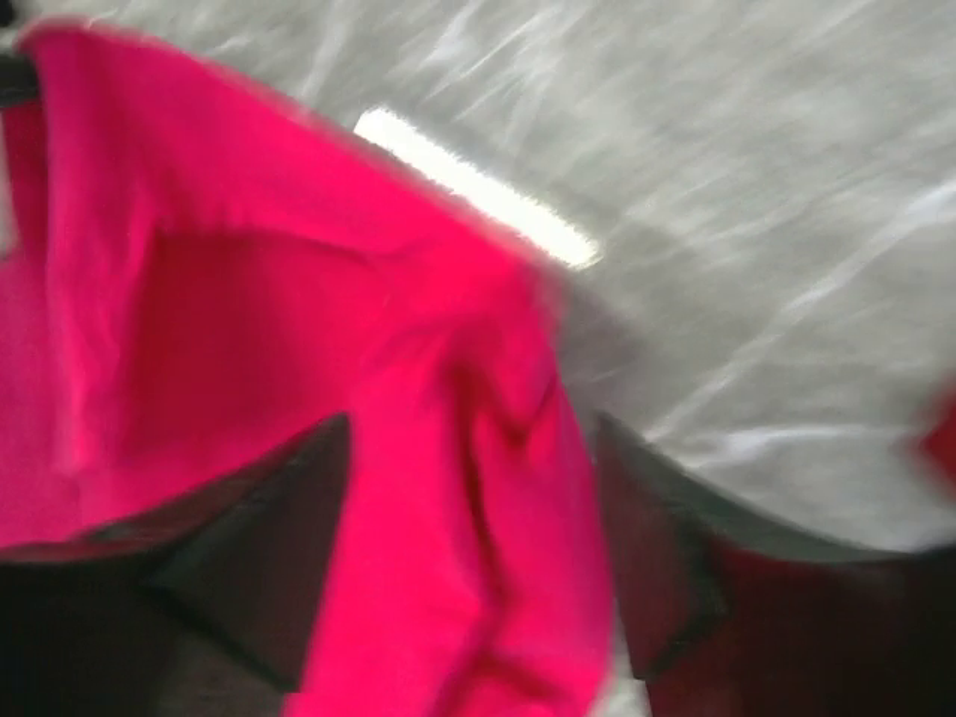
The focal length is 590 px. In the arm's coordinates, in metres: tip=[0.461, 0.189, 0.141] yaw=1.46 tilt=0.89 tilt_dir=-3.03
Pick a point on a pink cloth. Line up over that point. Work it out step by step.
Pink cloth: at (224, 280)
Spot straight below the gripper: (542, 396)
Offset right in the picture ≈ -0.151 m
Offset up in the picture ≈ 0.052 m
Picture right, in the arm's axes = (cos(yaw), sin(yaw)) = (cos(1.46), sin(1.46)) = (0.111, 0.994)
Picture up, in the arm's axes = (-sin(yaw), cos(yaw)) = (-0.994, 0.111)
Move = offset right * picture right + offset up * picture up = -0.151 * (0.111, 0.994) + 0.052 * (-0.994, 0.111) = (-0.068, -0.144) m
New position = tip + move = (0.461, 0.189) + (-0.068, -0.144) = (0.393, 0.045) m
Distance to move = sqrt((-0.068)^2 + (-0.144)^2) = 0.159 m
Lined up before moving (within 0.02 m)? 0.159 >= 0.02, so no
